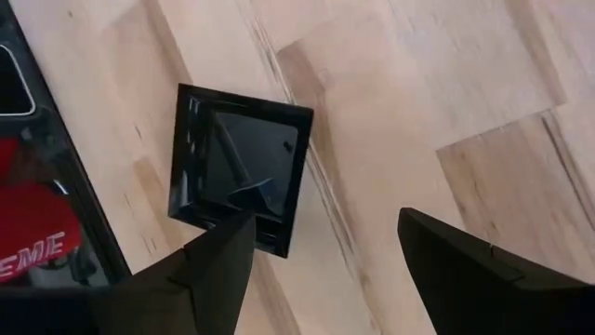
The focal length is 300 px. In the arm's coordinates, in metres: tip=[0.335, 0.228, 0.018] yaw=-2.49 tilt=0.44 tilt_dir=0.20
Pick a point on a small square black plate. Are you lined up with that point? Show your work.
Small square black plate: pixel (243, 134)
Spot straight below the gripper: (348, 202)
Offset right in the image: about -0.042 m
Offset up in the image: about 0.029 m
Image right, in the arm's axes = (cos(yaw), sin(yaw)) = (cos(-2.49), sin(-2.49)) = (-0.795, -0.606)
Image up, in the arm's axes = (-sin(yaw), cos(yaw)) = (0.606, -0.795)
Move = offset right * image right + offset up * image up = -0.042 * (-0.795, -0.606) + 0.029 * (0.606, -0.795) = (0.051, 0.002) m
New position = tip + move = (0.335, 0.228) + (0.051, 0.002) = (0.386, 0.230) m
Distance to move = sqrt(0.051^2 + 0.002^2) = 0.051 m
Lined up (within 0.02 m)? 0.051 >= 0.02, so no
